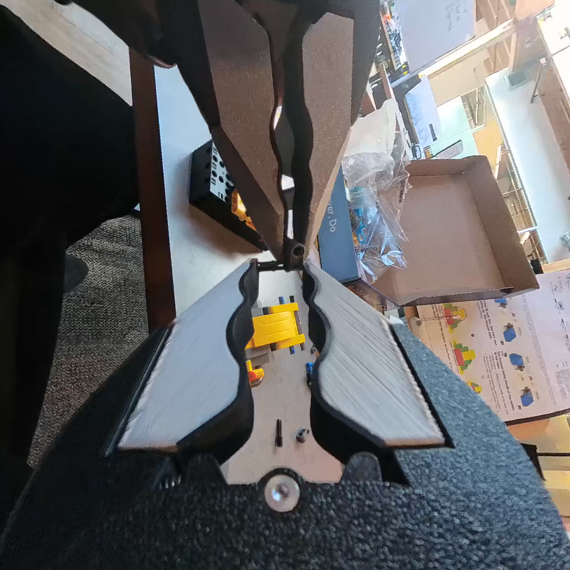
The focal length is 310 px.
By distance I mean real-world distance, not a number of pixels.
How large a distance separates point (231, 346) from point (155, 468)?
0.036m

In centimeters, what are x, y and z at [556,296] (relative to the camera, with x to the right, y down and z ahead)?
(60.0, 2.7, 68.2)

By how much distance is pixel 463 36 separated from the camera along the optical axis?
10.052 feet

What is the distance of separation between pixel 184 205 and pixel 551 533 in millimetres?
263

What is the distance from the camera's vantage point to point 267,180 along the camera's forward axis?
134mm

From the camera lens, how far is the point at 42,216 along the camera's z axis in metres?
0.262

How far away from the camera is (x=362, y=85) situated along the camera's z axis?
5.53 inches

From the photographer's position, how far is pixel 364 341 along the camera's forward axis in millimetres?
89

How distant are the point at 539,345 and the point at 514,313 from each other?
8.3 centimetres

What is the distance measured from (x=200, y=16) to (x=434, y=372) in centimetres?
14.2

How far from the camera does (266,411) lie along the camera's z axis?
27.4 cm

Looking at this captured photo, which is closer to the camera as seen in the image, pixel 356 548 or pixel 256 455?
pixel 356 548

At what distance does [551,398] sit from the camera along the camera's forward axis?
0.625 metres

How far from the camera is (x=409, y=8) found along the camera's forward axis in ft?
8.896

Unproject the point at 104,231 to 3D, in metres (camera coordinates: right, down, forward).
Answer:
(-0.535, -0.156, 0.919)

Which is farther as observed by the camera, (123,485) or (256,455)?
(256,455)

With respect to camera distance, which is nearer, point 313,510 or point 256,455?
point 313,510

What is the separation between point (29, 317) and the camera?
264 mm

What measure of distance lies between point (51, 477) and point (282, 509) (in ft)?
0.142

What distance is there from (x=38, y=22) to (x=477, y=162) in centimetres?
125.0

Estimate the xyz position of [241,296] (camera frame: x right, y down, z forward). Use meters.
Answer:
(-0.015, 0.004, 0.109)
